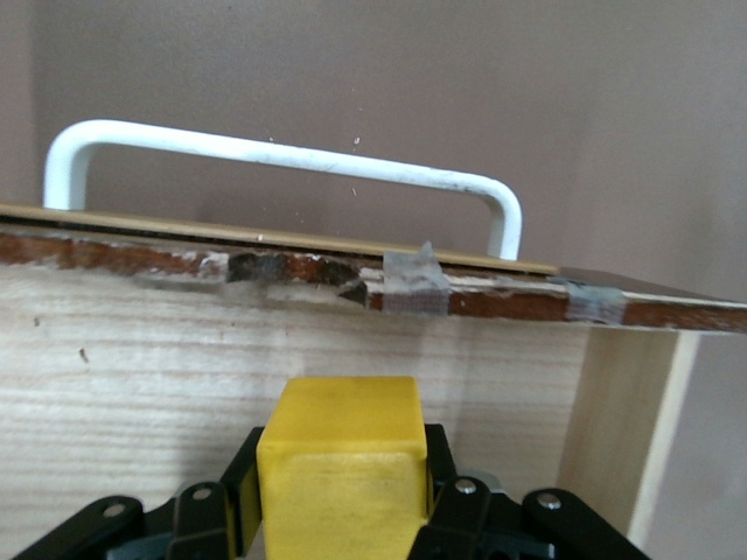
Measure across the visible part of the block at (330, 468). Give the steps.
Real span ≈ 4.8 cm
Endpoints: (257, 468), (426, 468)
Span in the image = 426 - 257 = 169 px
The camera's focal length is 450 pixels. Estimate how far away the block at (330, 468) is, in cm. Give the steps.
Distance from the camera = focal length × real span / span in the image = 450 × 4.8 / 169 = 12.8 cm
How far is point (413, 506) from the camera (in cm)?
12.8
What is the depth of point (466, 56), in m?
0.295
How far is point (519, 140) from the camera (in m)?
0.317
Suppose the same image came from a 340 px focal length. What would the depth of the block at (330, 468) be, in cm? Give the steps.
Distance from the camera = focal length × real span / span in the image = 340 × 4.8 / 169 = 9.7 cm
